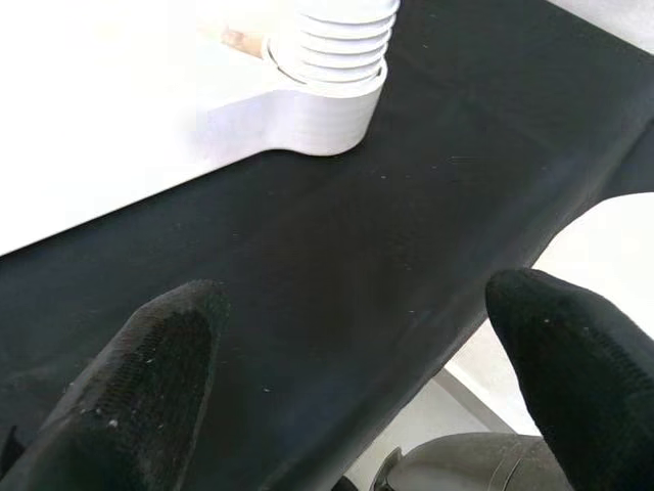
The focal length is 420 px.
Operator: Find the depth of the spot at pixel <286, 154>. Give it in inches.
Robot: 9.0 inches.
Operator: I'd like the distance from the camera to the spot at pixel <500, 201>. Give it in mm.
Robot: 230 millimetres.
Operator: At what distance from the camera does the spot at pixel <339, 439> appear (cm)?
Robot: 15.2 centimetres.
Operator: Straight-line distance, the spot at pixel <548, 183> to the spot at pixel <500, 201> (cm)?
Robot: 4.0 centimetres.
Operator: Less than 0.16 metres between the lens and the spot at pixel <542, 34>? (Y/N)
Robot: N.
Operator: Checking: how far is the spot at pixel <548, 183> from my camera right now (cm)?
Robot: 24.5 centimetres.
